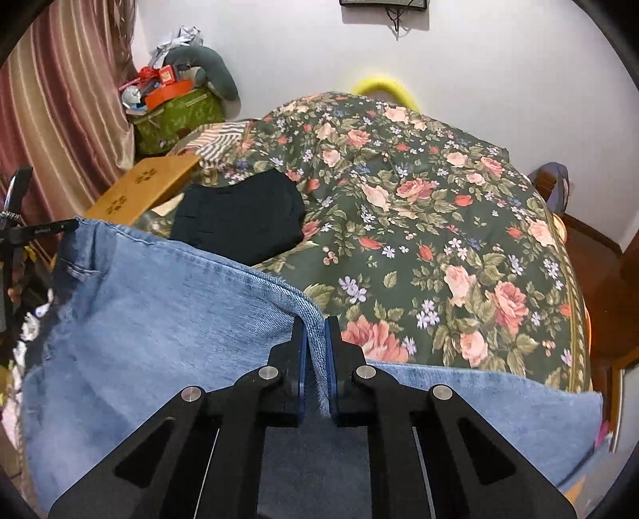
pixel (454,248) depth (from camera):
9.9 inches
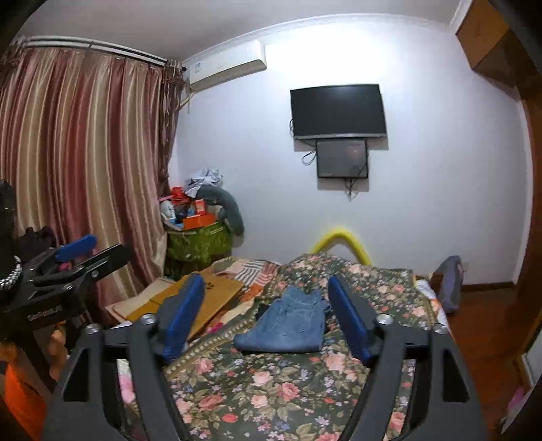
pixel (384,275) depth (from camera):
31.1 inches
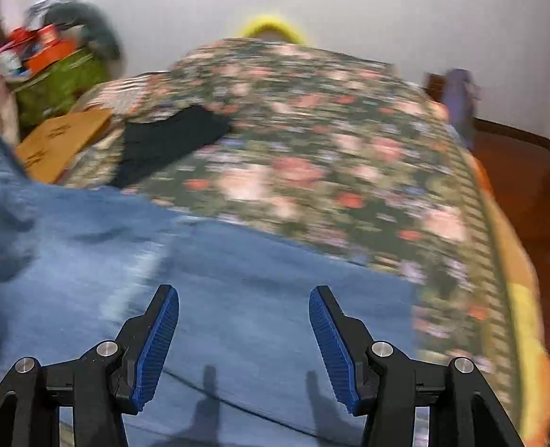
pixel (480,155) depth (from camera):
51.5 inches
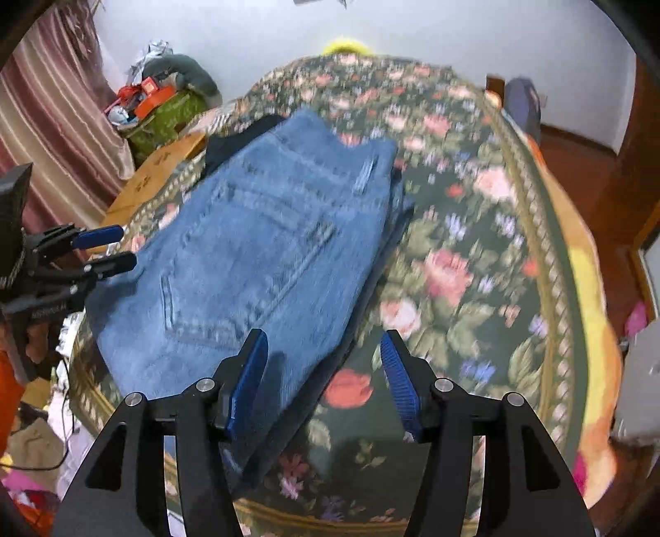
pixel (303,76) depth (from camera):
21.3 inches
